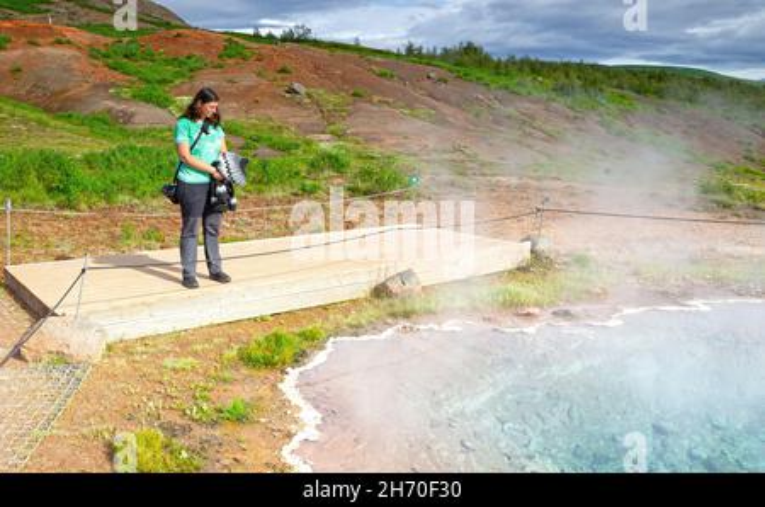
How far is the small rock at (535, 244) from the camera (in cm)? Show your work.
Opposite edges: (521, 241), (550, 241)
Actual span ~ 33.2 cm
Span in pixels = 550 - 521 = 29 px
Focal length ~ 810 px
Distance = focal length * actual span / span in pixels = 810 * 33.2 / 29 = 927.3 cm
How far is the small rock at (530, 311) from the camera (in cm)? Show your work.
Opposite edges: (516, 311), (541, 311)
Actual span ~ 23.0 cm
Span in pixels = 541 - 516 = 25 px
Distance = focal length * actual span / span in pixels = 810 * 23.0 / 25 = 745.2 cm
